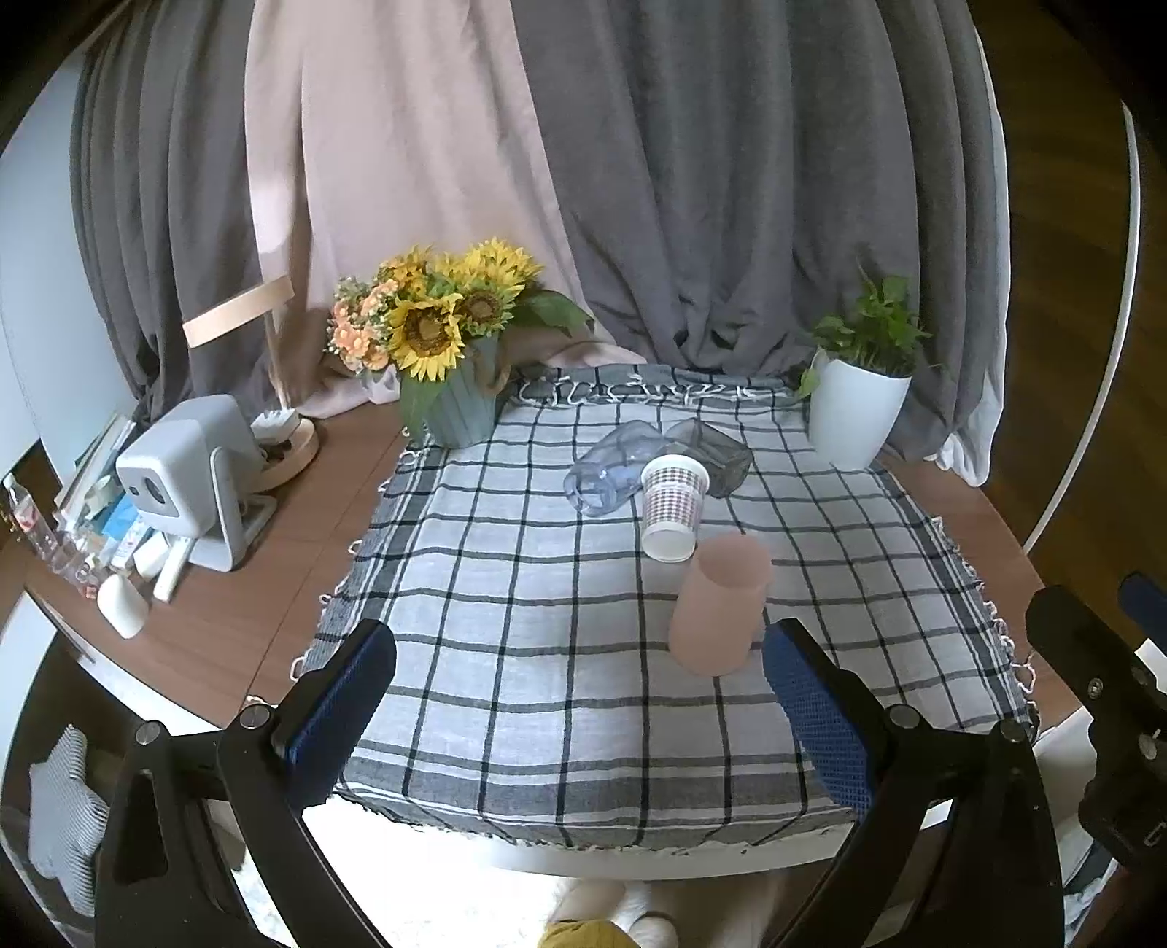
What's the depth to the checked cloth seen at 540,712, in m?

Approx. 0.32 metres

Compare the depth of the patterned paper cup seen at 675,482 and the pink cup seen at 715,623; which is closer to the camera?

The pink cup

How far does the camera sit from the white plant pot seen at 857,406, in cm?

Approx. 48 centimetres

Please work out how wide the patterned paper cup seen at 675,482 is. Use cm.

Approx. 6 centimetres

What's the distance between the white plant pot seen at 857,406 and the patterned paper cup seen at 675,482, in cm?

Approx. 28 centimetres

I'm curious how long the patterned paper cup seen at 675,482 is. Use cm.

Approx. 11 centimetres

